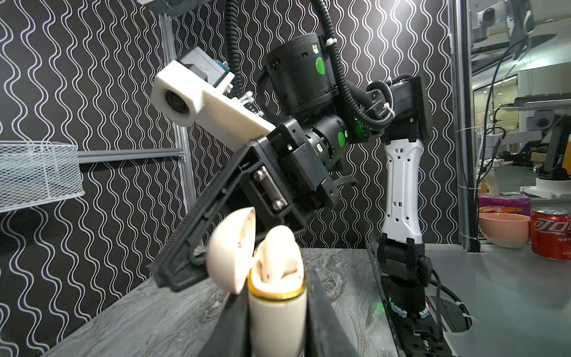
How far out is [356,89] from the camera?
0.223 m

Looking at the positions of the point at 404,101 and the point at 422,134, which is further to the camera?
the point at 422,134

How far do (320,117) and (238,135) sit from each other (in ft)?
0.292

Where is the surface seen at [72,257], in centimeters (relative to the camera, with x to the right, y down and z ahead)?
(-54.2, 22.2, 52.0)

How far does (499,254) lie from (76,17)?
135.6 centimetres

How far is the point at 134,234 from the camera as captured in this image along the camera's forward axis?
676 millimetres

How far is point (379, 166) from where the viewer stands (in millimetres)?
677

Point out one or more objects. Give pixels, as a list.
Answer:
- glossy gold ring (278,295)
- earbud (277,247)
- can (549,233)

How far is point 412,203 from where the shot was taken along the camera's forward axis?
0.387 metres

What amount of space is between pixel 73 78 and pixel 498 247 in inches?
51.48

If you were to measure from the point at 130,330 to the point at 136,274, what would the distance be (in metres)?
0.248

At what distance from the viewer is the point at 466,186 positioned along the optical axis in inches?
23.22

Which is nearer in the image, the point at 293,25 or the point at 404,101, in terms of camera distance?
the point at 404,101

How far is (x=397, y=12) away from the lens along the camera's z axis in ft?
2.017

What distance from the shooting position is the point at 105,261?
1.931 ft

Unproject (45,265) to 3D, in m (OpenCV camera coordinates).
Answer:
(-0.556, 0.219, 0.473)

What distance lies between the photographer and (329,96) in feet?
0.629

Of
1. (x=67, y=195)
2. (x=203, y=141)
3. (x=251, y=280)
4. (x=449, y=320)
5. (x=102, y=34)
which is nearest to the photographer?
(x=251, y=280)
